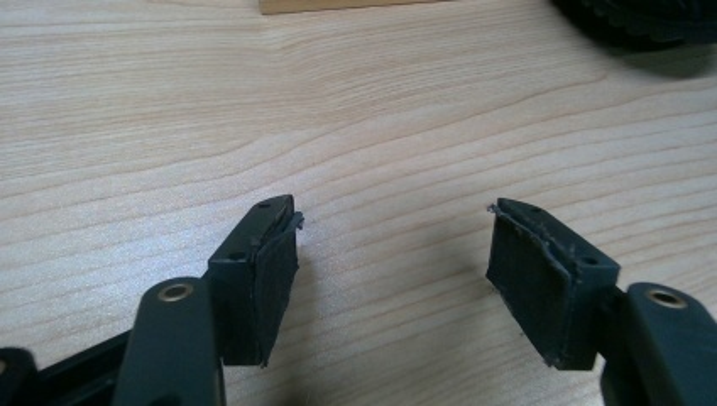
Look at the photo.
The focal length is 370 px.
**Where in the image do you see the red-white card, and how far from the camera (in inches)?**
I can't see the red-white card here.

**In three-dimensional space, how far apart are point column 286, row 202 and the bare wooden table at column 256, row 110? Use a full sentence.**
As the crow flies, point column 286, row 202 to the bare wooden table at column 256, row 110 is 2.5 inches.

